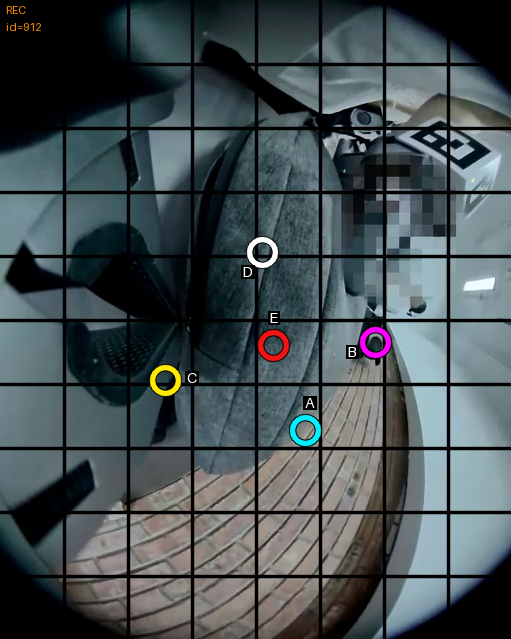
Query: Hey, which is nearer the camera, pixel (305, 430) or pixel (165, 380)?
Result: Pixel (165, 380)
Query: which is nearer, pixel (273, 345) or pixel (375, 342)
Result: Pixel (273, 345)
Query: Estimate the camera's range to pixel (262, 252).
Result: About 87 mm
